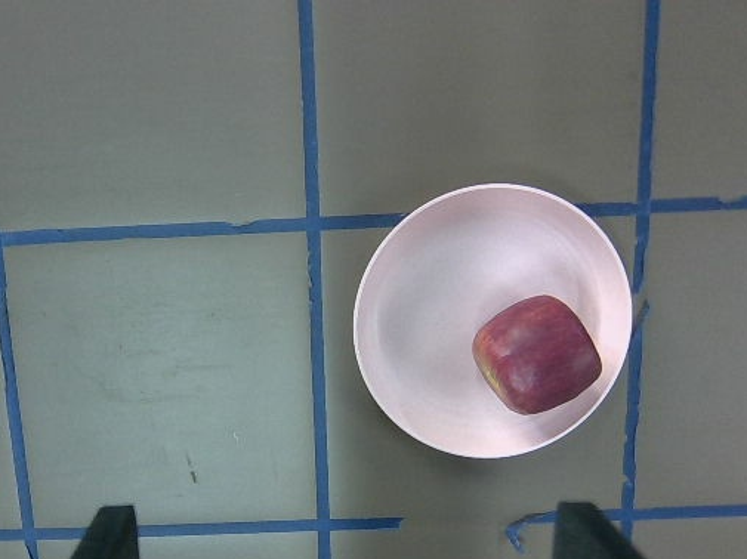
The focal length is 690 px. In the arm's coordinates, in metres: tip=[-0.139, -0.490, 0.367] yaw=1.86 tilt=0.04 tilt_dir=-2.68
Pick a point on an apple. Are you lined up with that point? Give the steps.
Apple: pixel (537, 355)
Going straight down, the gripper lands at: (325, 326)
Error right in the image ~ 0.133 m
Error up in the image ~ -0.011 m
Image right, in the arm's axes = (cos(yaw), sin(yaw)) = (cos(1.86), sin(1.86)) = (-0.285, 0.958)
Image up, in the arm's axes = (-sin(yaw), cos(yaw)) = (-0.958, -0.285)
Move = error right * image right + error up * image up = 0.133 * (-0.285, 0.958) + (-0.011) * (-0.958, -0.285) = (-0.027, 0.131) m
Target = tip + move = (-0.139, -0.490) + (-0.027, 0.131) = (-0.166, -0.359) m
Length of the move = sqrt((-0.027)**2 + 0.131**2) = 0.134 m
Lined up (within 0.02 m)? 0.134 >= 0.02, so no
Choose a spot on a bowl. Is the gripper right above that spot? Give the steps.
Bowl: pixel (484, 247)
Going straight down, the gripper lands at: (325, 326)
Error right in the image ~ 0.115 m
Error up in the image ~ 0.056 m
Image right, in the arm's axes = (cos(yaw), sin(yaw)) = (cos(1.86), sin(1.86)) = (-0.285, 0.958)
Image up, in the arm's axes = (-sin(yaw), cos(yaw)) = (-0.958, -0.285)
Move = error right * image right + error up * image up = 0.115 * (-0.285, 0.958) + 0.056 * (-0.958, -0.285) = (-0.086, 0.094) m
Target = tip + move = (-0.139, -0.490) + (-0.086, 0.094) = (-0.225, -0.396) m
Length of the move = sqrt((-0.086)**2 + 0.094**2) = 0.127 m
Lined up (within 0.02 m)? 0.127 >= 0.02, so no
